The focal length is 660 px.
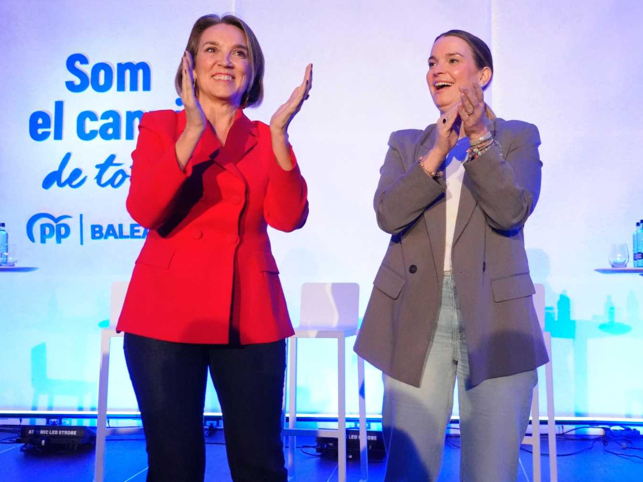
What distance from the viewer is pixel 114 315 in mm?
3647

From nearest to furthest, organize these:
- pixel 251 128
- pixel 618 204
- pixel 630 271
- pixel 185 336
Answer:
pixel 185 336, pixel 251 128, pixel 630 271, pixel 618 204

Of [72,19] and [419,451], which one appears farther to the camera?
[72,19]

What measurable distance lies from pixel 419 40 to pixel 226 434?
12.0ft

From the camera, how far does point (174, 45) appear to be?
15.9ft

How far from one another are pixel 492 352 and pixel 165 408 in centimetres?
74

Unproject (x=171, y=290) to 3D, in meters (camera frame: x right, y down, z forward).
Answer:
(-0.33, 0.11, 1.49)

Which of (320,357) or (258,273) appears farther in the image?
(320,357)

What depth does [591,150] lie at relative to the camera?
4.37m

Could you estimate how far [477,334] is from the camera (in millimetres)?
1497

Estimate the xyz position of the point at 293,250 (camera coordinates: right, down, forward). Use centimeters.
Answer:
(-19, 6, 464)

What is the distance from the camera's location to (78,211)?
484 cm

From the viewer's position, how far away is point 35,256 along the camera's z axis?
4860 mm

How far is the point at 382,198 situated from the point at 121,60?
379 cm

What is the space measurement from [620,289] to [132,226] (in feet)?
11.1

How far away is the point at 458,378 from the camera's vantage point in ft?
5.12

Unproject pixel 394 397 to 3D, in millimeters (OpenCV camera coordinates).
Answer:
(176, 376, 1580)

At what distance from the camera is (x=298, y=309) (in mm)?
4654

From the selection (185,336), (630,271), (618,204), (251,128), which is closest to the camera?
(185,336)

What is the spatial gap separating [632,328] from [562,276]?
56 cm

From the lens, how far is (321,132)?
15.3 ft

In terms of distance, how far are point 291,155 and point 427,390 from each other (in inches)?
25.5

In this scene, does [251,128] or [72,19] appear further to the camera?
[72,19]
